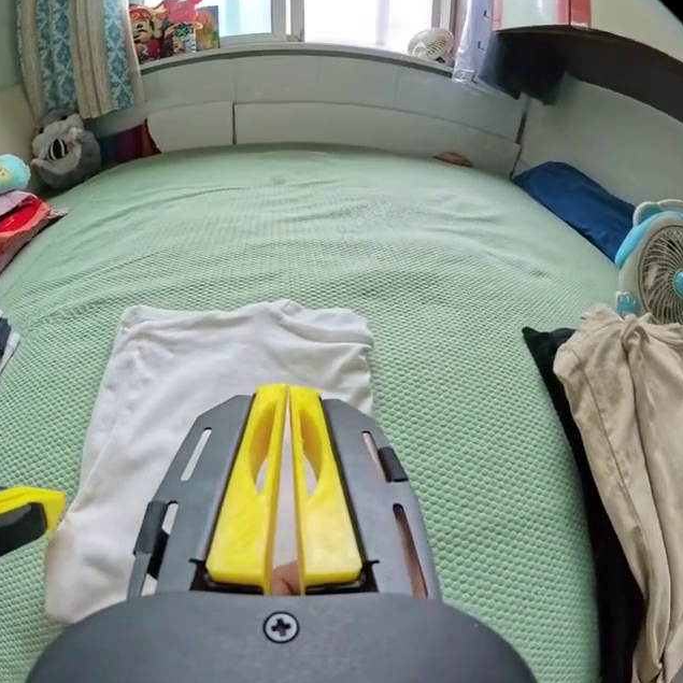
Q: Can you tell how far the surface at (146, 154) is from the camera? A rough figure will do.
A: 1065 millimetres
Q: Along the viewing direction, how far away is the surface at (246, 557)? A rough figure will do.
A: 52 millimetres
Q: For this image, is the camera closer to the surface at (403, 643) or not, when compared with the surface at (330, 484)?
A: yep
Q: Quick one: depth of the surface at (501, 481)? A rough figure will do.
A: 230 millimetres
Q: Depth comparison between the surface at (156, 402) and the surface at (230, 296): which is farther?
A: the surface at (230, 296)
